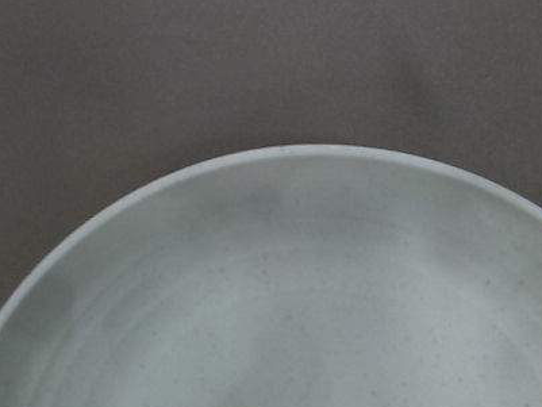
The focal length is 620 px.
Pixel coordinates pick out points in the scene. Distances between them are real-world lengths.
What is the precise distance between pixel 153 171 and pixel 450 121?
3.66 inches

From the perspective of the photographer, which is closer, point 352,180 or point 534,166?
point 352,180

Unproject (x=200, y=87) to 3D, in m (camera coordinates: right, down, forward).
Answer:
(-0.022, -0.037, 0.196)

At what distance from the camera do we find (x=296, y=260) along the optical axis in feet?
0.600

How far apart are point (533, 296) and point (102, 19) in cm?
15.3

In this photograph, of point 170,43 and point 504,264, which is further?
point 170,43

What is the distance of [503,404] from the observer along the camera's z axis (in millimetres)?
182

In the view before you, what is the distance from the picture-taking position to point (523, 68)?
0.194 metres

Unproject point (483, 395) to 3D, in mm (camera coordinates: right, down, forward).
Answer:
(59, 54, 182)

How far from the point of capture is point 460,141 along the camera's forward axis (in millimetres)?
193

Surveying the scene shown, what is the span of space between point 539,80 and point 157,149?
0.120 meters

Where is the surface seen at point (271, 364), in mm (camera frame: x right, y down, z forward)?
(0, 46, 184)

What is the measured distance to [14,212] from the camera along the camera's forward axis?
19.4cm

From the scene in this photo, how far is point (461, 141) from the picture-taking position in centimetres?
19.3

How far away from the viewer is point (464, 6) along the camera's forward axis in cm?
19.6

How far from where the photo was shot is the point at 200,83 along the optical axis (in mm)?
196

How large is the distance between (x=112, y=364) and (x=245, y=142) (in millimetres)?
76

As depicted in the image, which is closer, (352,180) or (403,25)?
(352,180)

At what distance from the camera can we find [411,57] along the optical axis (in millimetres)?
195

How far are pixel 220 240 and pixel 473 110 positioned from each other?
0.087 metres

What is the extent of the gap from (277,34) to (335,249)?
0.070 metres
